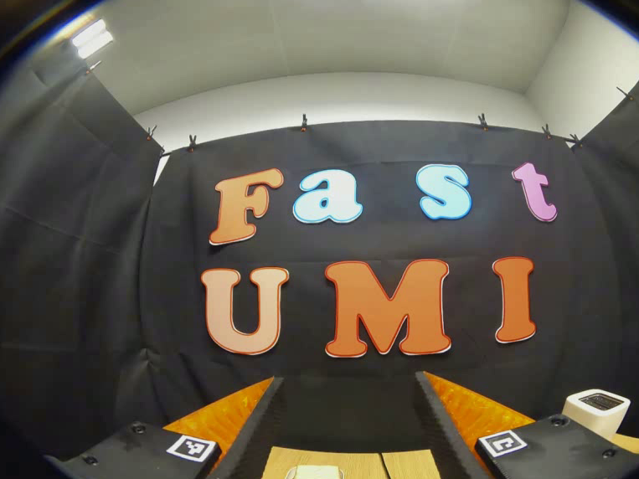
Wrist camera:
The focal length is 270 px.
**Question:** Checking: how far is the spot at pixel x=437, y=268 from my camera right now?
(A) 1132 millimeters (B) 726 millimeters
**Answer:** (B)

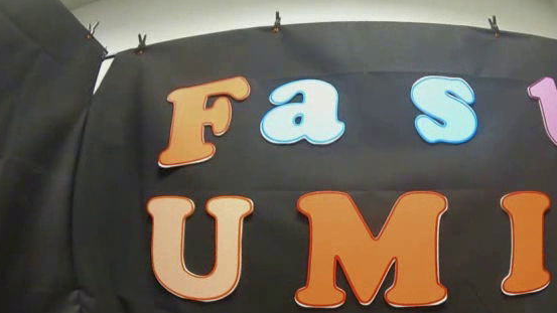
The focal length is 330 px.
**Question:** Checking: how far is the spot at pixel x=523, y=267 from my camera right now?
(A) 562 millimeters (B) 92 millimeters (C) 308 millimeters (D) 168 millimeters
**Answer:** (A)

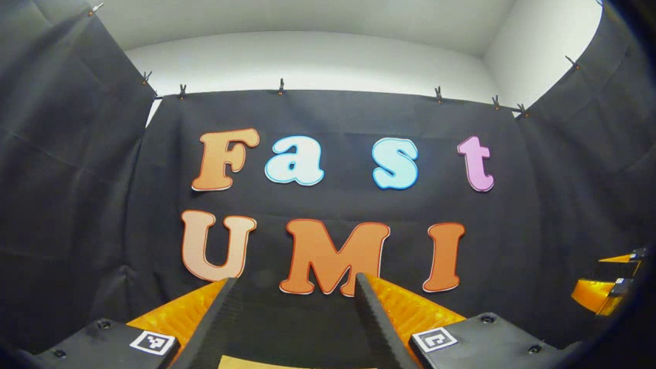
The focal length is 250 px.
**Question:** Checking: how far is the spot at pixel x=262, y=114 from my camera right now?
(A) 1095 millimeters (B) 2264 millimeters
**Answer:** (A)

